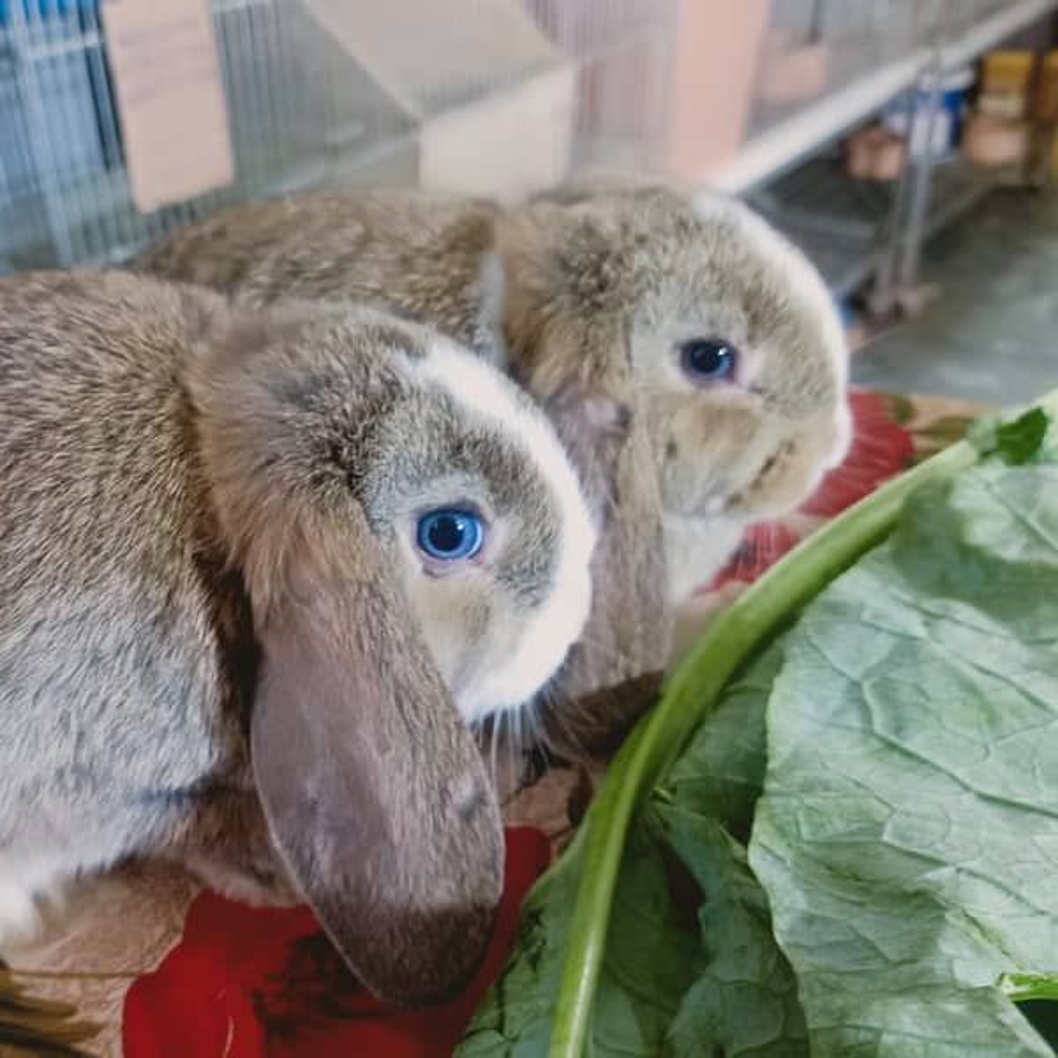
1. Straight-line distance, the second brown rabbit near (603, 360) to the surface at (92, 787)?
1. 74.5 centimetres
2. 136.5 centimetres
3. 22.1 centimetres
4. 40.6 centimetres
3
2. What distance separates the second brown rabbit near (603, 360) from the camera?
1. 124.7 centimetres
2. 65.4 centimetres
2
3. Depth of the surface at (533, 13) from the viewer?
1. 91.0 centimetres
2. 58.2 centimetres
1
4. Is the surface at (344, 871) or the surface at (741, 640) the nearer one?
1. the surface at (741, 640)
2. the surface at (344, 871)
2
5. Depth estimate for the surface at (92, 787), please.
1. 94.1 centimetres
2. 58.6 centimetres
2
6. What's the length of the vector from the surface at (344, 871) to the surface at (533, 13)?
1. 49.5 centimetres
2. 74.3 centimetres
1
